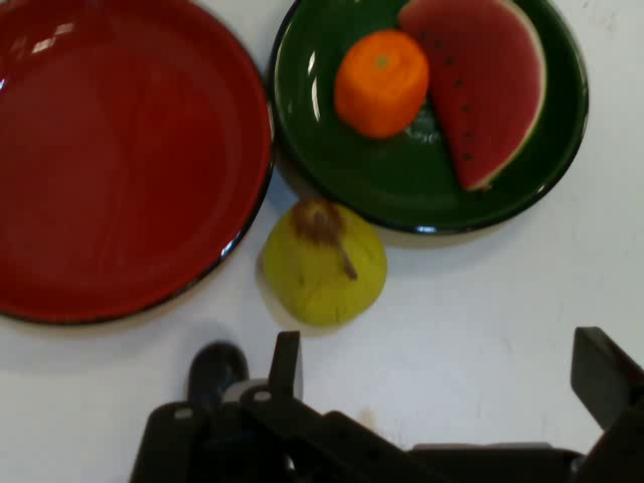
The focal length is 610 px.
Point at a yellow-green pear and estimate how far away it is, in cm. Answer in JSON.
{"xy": [325, 264], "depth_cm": 34.5}
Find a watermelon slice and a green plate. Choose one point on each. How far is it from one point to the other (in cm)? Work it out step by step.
Watermelon slice: at (488, 86), depth ≈ 42.2 cm
Green plate: at (331, 151), depth ≈ 44.0 cm
Difference in the image plane ≈ 11.6 cm
Depth difference = 44.0 - 42.2 = 1.8 cm
Distance = sqrt(difference in the image plane^2 + depth difference^2) = sqrt(11.6^2 + 1.8^2) = 11.7 cm
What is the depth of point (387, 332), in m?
0.402
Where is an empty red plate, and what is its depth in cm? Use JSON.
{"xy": [111, 162], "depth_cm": 43.0}
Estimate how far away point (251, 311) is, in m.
0.403
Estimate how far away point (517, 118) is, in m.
0.408
